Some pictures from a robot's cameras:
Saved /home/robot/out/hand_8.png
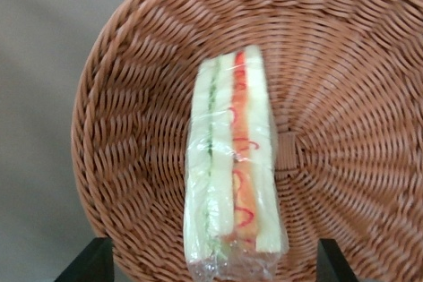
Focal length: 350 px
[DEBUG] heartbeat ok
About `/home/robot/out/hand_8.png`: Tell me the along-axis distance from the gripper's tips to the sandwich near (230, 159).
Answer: About 3.9 centimetres.
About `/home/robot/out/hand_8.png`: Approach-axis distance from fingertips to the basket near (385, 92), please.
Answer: The basket near (385, 92): 11.3 centimetres.
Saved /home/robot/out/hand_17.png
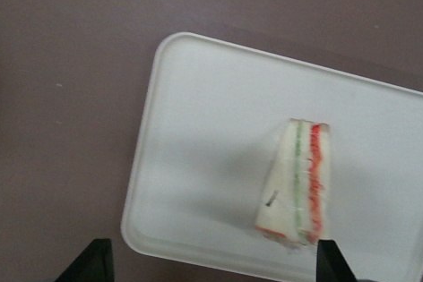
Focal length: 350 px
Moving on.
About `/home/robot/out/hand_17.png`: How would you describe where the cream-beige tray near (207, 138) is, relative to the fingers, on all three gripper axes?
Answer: About 2.9 centimetres to the left, 0.5 centimetres up and 24.6 centimetres forward.
